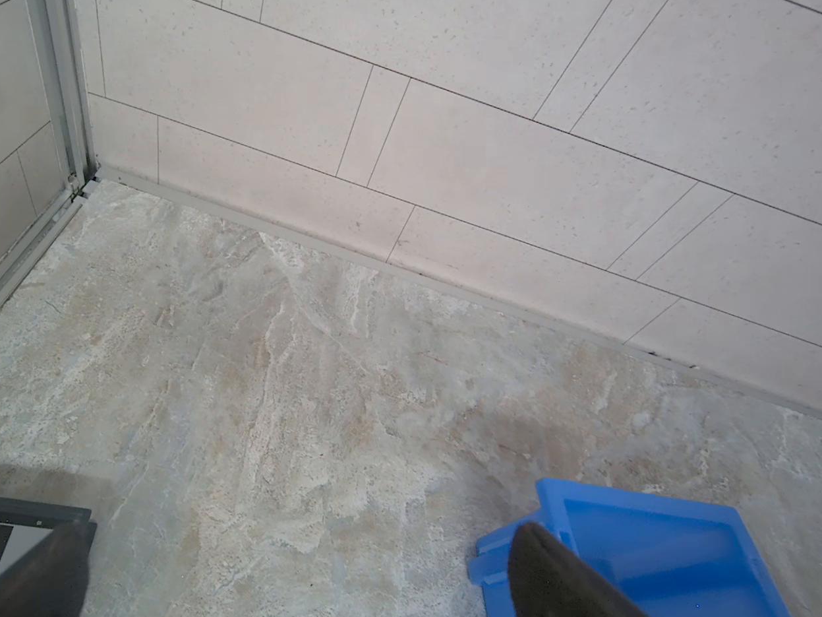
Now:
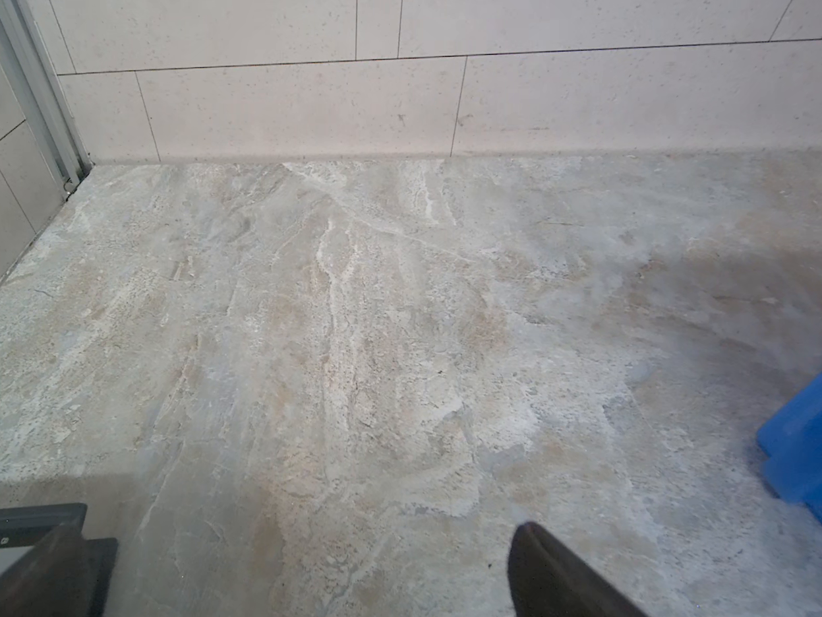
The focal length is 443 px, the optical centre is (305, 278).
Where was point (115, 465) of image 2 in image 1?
[99, 470]
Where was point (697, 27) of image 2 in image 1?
[566, 246]
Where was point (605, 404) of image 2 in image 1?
[408, 502]
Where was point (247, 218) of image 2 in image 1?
[221, 282]
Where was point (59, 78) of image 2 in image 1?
[89, 95]
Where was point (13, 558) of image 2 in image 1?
[43, 535]
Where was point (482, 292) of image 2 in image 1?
[366, 400]
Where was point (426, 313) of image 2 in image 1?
[326, 407]
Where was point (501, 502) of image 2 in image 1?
[329, 549]
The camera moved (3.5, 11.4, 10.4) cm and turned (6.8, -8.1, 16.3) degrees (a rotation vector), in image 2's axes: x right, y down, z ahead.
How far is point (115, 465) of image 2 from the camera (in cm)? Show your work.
In image 1: (99, 470)
Lens distortion: small, but non-square pixels can throw off triangulation
Estimated depth ≈ 21.3 cm
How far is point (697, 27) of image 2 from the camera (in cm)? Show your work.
In image 1: (566, 246)
Lens distortion: small, but non-square pixels can throw off triangulation
Estimated depth ≈ 34.1 cm
